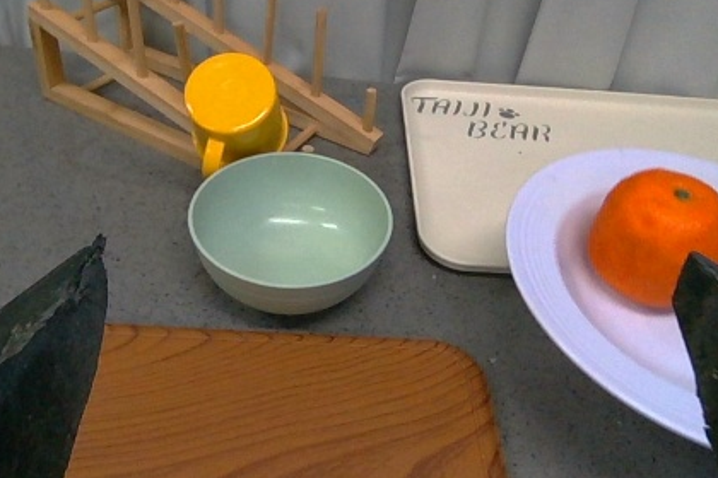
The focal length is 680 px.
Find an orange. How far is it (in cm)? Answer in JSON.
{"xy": [659, 215], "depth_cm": 40.3}
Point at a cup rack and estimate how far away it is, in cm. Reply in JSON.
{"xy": [62, 26], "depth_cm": 60.6}
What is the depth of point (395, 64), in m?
0.740
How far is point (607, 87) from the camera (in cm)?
72.7
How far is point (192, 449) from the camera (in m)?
0.362
